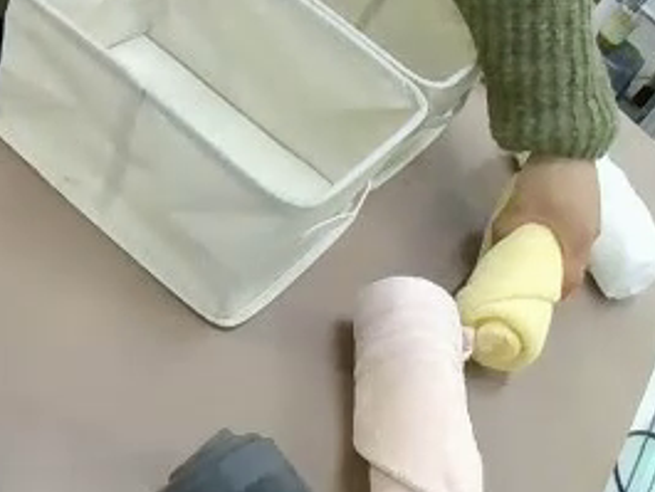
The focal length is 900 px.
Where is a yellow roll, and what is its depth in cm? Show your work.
Location: (507, 300)
Edge pixels: (467, 281), (552, 309)
Apparent size = sqrt((552 - 467)^2 + (309 - 281)^2) = 89 px
True size: about 7.4 cm
Distance from the camera = focal length * true size / apparent size = 900 * 7.4 / 89 = 74.8 cm
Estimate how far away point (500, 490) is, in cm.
68.2
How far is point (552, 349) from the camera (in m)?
0.80
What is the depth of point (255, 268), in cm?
61.9
